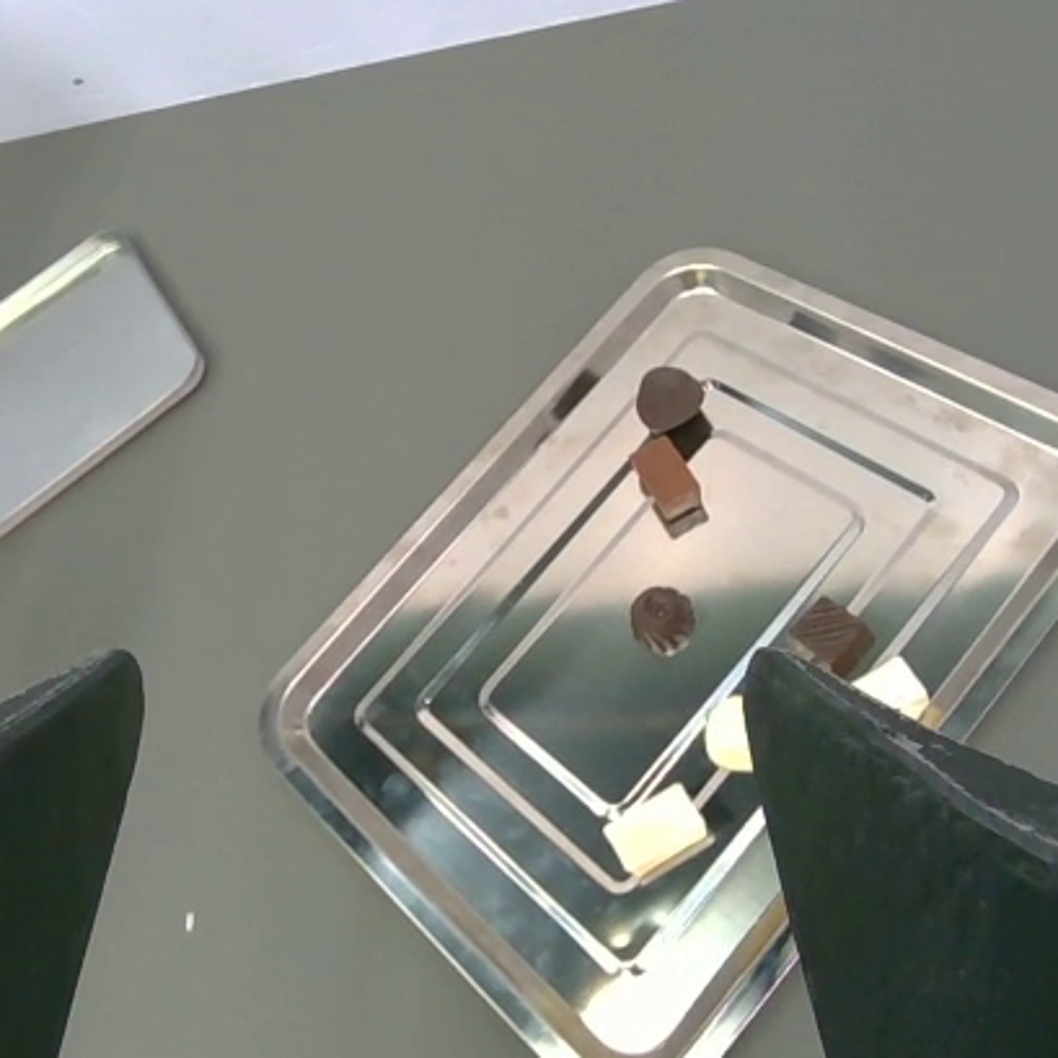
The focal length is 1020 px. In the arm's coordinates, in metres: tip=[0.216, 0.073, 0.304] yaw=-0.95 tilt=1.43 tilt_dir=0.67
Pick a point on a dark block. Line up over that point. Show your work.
Dark block: at (831, 637)
Spot straight below the gripper: (696, 959)
Offset right in the picture ≈ 0.071 m
Offset up in the picture ≈ 0.119 m
Picture right, in the arm's axes = (cos(yaw), sin(yaw)) = (cos(-0.95), sin(-0.95)) = (0.582, -0.813)
Picture up, in the arm's axes = (-sin(yaw), cos(yaw)) = (0.813, 0.582)
Move = offset right · picture right + offset up · picture up = 0.071 · (0.582, -0.813) + 0.119 · (0.813, 0.582) = (0.138, 0.012) m
Goal = tip + move = (0.216, 0.073) + (0.138, 0.012) = (0.354, 0.085) m
Length of the move = √(0.138² + 0.012²) = 0.139 m
Already lined up (within 0.02 m)? 0.139 ≥ 0.02, so no
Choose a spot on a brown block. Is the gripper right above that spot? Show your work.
Brown block: at (668, 477)
Spot straight below the gripper: (696, 959)
Offset right in the picture ≈ 0.014 m (measured in the arm's xy plane; from this camera angle, the point appears left of the landing spot)
Offset up in the picture ≈ 0.207 m
Picture right, in the arm's axes = (cos(yaw), sin(yaw)) = (cos(-0.95), sin(-0.95)) = (0.582, -0.813)
Picture up, in the arm's axes = (-sin(yaw), cos(yaw)) = (0.813, 0.582)
Move = offset right · picture right + offset up · picture up = 0.014 · (0.582, -0.813) + 0.207 · (0.813, 0.582) = (0.176, 0.109) m
Goal = tip + move = (0.216, 0.073) + (0.176, 0.109) = (0.392, 0.182) m
Length of the move = √(0.176² + 0.109²) = 0.207 m
Lined up (within 0.02 m)? 0.207 ≥ 0.02, so no
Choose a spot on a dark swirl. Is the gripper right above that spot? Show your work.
Dark swirl: at (663, 619)
Spot straight below the gripper: (696, 959)
Offset right in the picture ≈ 0.003 m
Offset up in the picture ≈ 0.139 m
Picture right, in the arm's axes = (cos(yaw), sin(yaw)) = (cos(-0.95), sin(-0.95)) = (0.582, -0.813)
Picture up, in the arm's axes = (-sin(yaw), cos(yaw)) = (0.813, 0.582)
Move = offset right · picture right + offset up · picture up = 0.003 · (0.582, -0.813) + 0.139 · (0.813, 0.582) = (0.115, 0.078) m
Goal = tip + move = (0.216, 0.073) + (0.115, 0.078) = (0.331, 0.151) m
Length of the move = √(0.115² + 0.078²) = 0.139 m
Lined up (within 0.02 m)? 0.139 ≥ 0.02, so no
